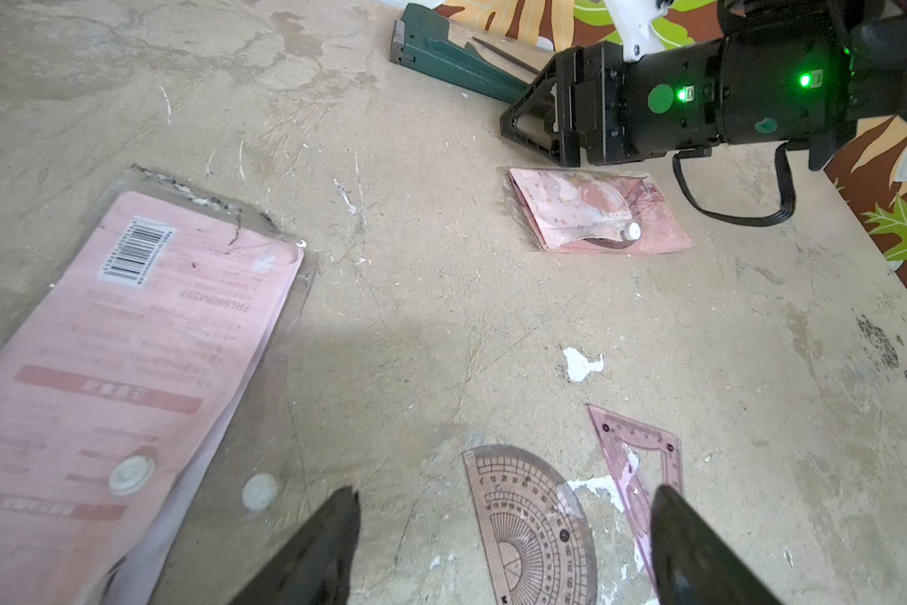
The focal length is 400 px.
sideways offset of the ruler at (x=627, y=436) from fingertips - right: 0.072 m
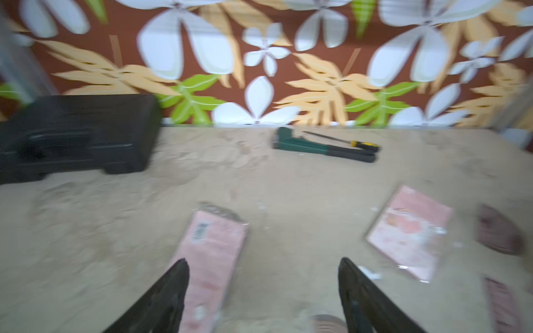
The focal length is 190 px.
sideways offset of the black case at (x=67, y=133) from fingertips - left: 0.324 m
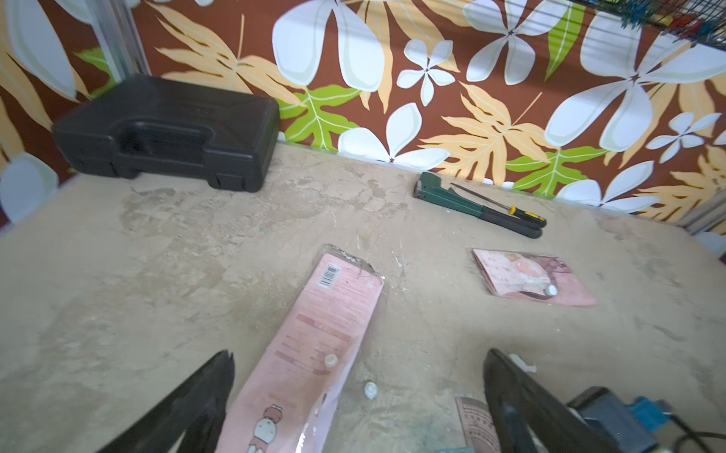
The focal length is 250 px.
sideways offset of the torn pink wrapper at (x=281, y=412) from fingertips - left: 0.065 m
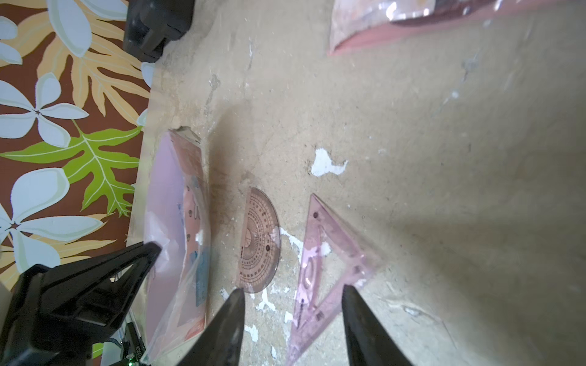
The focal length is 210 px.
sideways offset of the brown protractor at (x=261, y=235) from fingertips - left: 0.030 m
